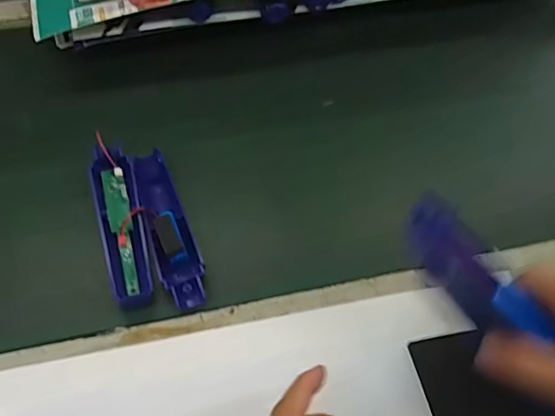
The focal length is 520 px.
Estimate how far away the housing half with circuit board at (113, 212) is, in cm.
47.0
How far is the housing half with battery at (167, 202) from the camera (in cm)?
46.8
